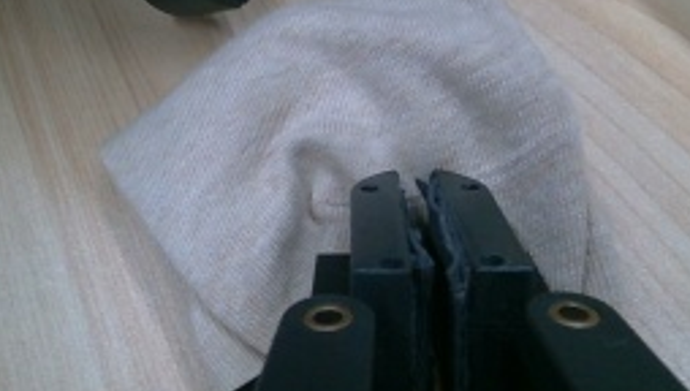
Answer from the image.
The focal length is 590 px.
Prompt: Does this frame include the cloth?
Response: yes

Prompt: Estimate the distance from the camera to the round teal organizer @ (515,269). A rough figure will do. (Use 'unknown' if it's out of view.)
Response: unknown

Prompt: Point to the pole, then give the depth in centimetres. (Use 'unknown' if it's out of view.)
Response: unknown

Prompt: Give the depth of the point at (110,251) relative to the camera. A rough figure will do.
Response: around 13 cm

